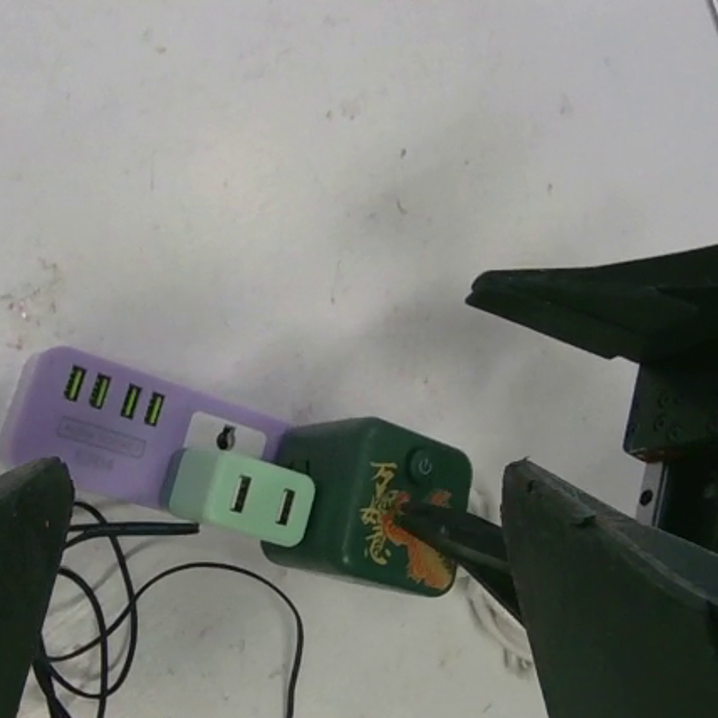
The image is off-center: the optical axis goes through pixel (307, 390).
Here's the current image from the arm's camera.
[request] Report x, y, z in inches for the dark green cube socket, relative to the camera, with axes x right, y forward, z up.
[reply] (1.0, 10.0, -1.0)
